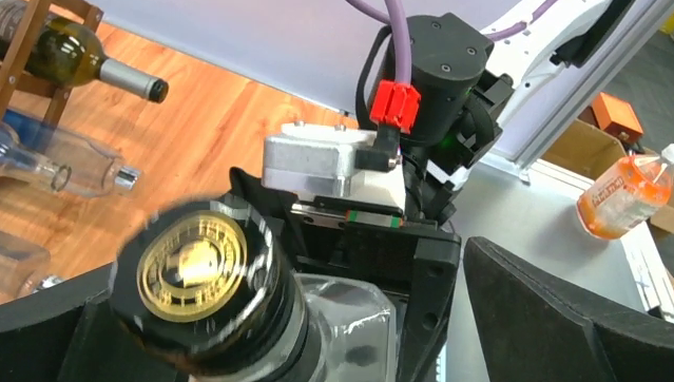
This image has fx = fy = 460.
Tell me the distance between the camera and point (56, 31). No need to be exact. Write numbers in words.
Answer:
Forty-eight centimetres
For point (534, 370) and point (630, 192), whose distance to the camera is larger?
Answer:
Point (630, 192)
What's the distance from my viewpoint to point (660, 115)? No need to be exact. Write numbers in words.
Answer:
Three hundred fifty-one centimetres
What's the depth to point (156, 154)? No need to be exact. Write numbers in words.
Answer:
Sixty-five centimetres
For the log: distance between point (534, 370) and point (660, 115)? No need to be exact. Write numbers in words.
Answer:
Four hundred twenty-seven centimetres
